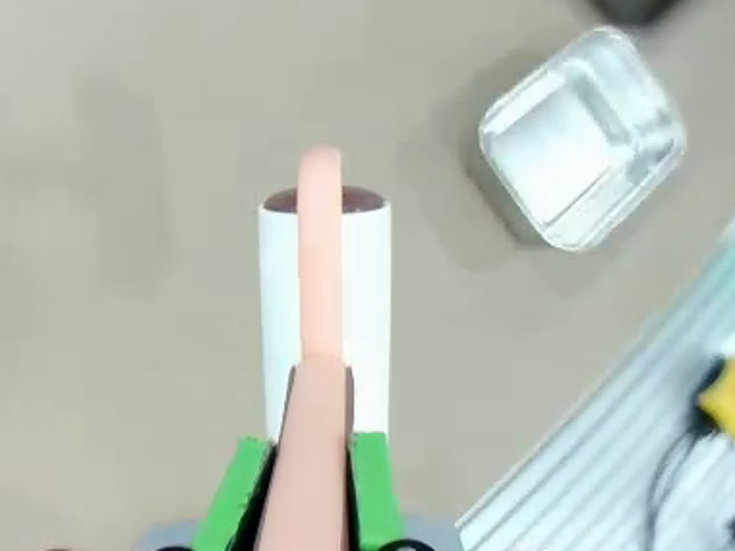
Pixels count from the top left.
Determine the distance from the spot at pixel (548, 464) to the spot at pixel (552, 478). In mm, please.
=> 16 millimetres
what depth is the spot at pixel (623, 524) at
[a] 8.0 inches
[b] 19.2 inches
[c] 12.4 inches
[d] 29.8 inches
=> [d] 29.8 inches
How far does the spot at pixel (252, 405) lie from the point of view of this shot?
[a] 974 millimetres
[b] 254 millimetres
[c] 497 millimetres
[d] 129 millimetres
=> [c] 497 millimetres
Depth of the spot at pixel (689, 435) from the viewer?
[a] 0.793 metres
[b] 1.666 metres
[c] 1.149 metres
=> [a] 0.793 metres
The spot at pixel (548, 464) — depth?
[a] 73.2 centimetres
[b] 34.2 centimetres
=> [a] 73.2 centimetres
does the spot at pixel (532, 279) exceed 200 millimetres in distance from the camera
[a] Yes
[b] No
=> [a] Yes
